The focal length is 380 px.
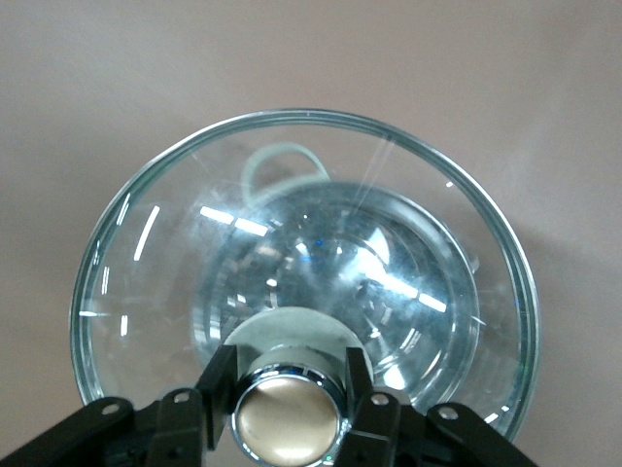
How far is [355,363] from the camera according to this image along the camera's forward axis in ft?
0.472

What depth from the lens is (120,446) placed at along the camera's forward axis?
0.103 metres

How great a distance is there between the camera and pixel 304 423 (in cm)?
13.4

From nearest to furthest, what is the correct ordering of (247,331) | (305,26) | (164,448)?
(164,448)
(247,331)
(305,26)

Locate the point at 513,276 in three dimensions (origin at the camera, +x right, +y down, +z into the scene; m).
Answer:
(0.106, 0.021, 0.199)

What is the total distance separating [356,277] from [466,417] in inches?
7.11

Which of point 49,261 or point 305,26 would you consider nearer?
point 305,26

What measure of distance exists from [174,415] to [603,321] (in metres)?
0.508

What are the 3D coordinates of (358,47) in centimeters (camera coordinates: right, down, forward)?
(4.8, -20.5, 40.4)

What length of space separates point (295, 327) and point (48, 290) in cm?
41.7

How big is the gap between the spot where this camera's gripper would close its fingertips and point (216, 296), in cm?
11.4

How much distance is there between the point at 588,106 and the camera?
0.410 m

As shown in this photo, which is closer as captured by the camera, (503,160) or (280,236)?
(280,236)

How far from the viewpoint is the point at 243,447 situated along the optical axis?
0.139 meters

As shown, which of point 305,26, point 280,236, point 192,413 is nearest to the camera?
point 192,413

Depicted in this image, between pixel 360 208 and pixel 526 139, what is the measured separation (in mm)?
273

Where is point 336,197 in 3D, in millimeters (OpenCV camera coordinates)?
(15, -28, 257)

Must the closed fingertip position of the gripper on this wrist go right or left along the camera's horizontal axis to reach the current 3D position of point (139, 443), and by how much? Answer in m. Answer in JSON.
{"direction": "left", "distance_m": 0.039}

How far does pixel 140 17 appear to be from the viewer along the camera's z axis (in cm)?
40.3

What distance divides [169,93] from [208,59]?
0.057m

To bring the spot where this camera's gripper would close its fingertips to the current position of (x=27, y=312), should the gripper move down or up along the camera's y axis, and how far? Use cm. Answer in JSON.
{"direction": "down", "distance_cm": 2.8}

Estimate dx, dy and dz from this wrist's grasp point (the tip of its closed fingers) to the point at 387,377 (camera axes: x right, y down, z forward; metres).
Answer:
(0.065, 0.041, 0.116)

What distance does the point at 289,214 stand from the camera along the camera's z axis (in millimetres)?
265

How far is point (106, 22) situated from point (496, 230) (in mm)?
445

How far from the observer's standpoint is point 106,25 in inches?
15.92

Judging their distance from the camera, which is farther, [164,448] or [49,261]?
[49,261]

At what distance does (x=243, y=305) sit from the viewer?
0.264 meters
